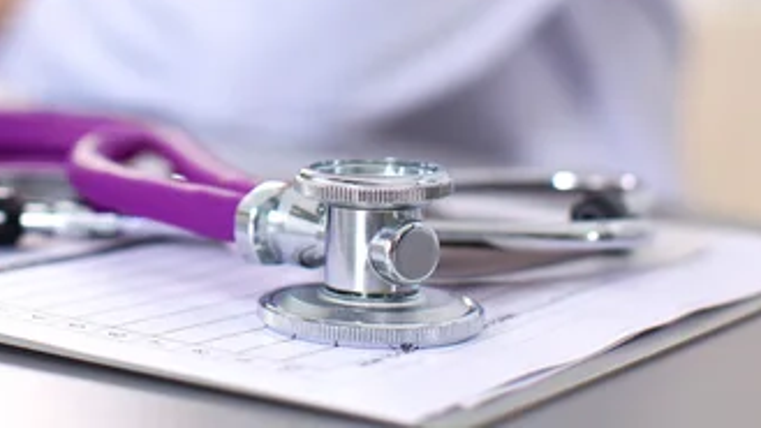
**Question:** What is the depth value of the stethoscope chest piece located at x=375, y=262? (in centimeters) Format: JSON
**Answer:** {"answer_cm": 50.0}

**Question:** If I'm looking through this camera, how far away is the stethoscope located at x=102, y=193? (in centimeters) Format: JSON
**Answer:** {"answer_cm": 57.0}

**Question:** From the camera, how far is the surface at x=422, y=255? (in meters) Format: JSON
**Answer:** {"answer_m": 0.498}

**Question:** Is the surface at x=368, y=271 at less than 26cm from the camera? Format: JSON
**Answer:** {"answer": false}

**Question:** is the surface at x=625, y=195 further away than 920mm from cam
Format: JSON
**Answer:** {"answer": false}

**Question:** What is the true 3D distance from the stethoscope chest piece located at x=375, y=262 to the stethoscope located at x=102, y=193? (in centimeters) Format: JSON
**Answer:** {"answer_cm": 8.8}

